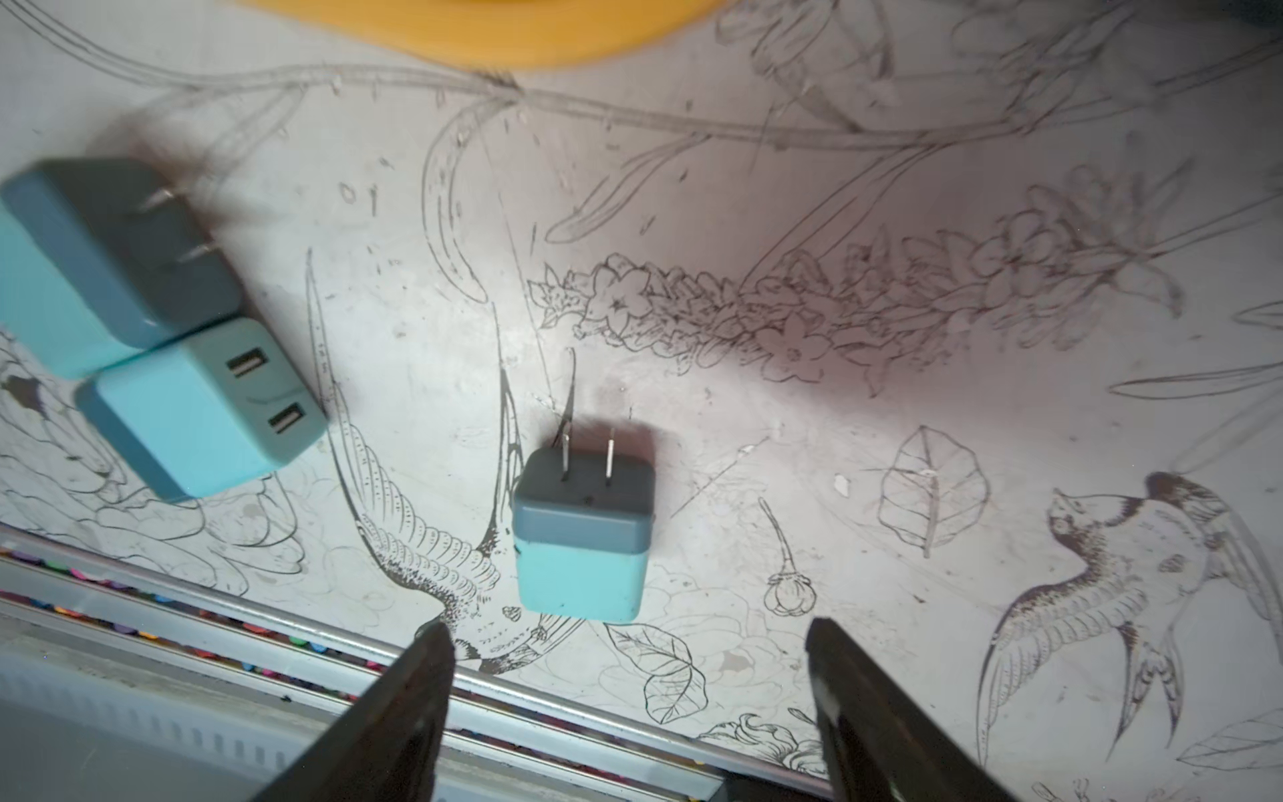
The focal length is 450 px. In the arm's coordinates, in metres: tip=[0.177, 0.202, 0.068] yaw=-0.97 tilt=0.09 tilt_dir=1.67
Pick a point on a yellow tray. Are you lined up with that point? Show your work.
Yellow tray: at (492, 35)
Where the gripper would land: (645, 531)
Gap right in the picture: about -0.038 m
Gap up in the picture: about 0.114 m
Picture right, in the arm's axes = (cos(yaw), sin(yaw)) = (cos(-0.97), sin(-0.97)) = (0.565, -0.825)
Picture up, in the arm's axes = (-sin(yaw), cos(yaw)) = (0.825, 0.565)
Move = gap right * picture right + gap up * picture up = -0.038 * (0.565, -0.825) + 0.114 * (0.825, 0.565) = (0.073, 0.096) m
Goal = tip + move = (0.177, 0.202) + (0.073, 0.096) = (0.250, 0.298) m
Length of the move = sqrt(0.073^2 + 0.096^2) = 0.121 m
Lined up (within 0.02 m)? 0.121 >= 0.02, so no
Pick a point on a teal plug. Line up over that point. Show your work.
Teal plug: at (207, 410)
Where the gripper would land: (645, 531)
Gap right in the picture: about -0.120 m
Gap up in the picture: about 0.030 m
Picture right, in the arm's axes = (cos(yaw), sin(yaw)) = (cos(-0.97), sin(-0.97)) = (0.565, -0.825)
Picture up, in the arm's axes = (-sin(yaw), cos(yaw)) = (0.825, 0.565)
Move = gap right * picture right + gap up * picture up = -0.120 * (0.565, -0.825) + 0.030 * (0.825, 0.565) = (-0.043, 0.116) m
Goal = tip + move = (0.177, 0.202) + (-0.043, 0.116) = (0.134, 0.318) m
Length of the move = sqrt((-0.043)^2 + 0.116^2) = 0.124 m
Already lined up (within 0.02 m)? 0.124 >= 0.02, so no
